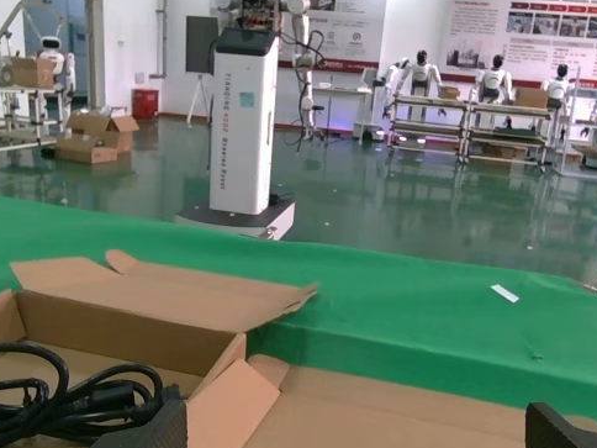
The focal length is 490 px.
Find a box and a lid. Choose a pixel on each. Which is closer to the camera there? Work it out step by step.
Box: pixel (529, 98), depth ≈ 565.6 cm
Lid: pixel (175, 295), depth ≈ 56.3 cm
Depths: 56.3 < 565.6
Closer to the camera: lid
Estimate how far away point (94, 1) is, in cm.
584.9
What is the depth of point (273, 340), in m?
0.51
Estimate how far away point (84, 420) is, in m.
0.35
